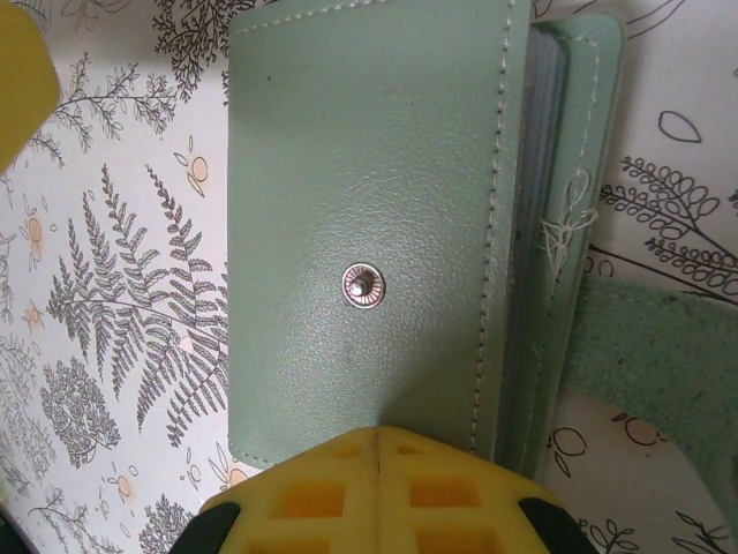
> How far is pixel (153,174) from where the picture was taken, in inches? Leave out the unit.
5.8
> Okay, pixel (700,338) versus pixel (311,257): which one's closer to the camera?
pixel (700,338)
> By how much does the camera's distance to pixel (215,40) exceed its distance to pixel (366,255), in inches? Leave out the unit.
1.5
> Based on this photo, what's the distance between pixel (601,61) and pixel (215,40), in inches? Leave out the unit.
4.0
